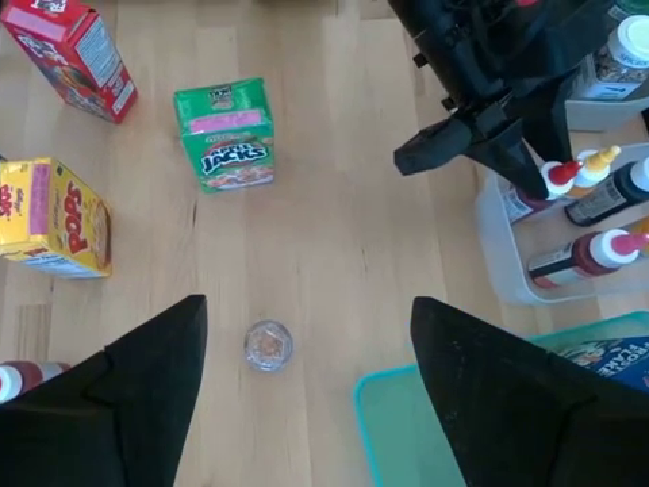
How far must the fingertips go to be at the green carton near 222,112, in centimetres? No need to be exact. around 25 cm
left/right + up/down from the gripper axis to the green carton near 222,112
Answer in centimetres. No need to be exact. left by 5 cm / up by 3 cm
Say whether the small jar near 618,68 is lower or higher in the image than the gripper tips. higher
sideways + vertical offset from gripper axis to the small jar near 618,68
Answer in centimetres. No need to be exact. right by 29 cm / up by 6 cm
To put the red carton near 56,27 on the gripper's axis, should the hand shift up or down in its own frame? up
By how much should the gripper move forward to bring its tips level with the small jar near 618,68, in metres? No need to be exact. around 0.31 m
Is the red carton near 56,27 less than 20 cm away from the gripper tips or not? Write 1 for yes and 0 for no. 0
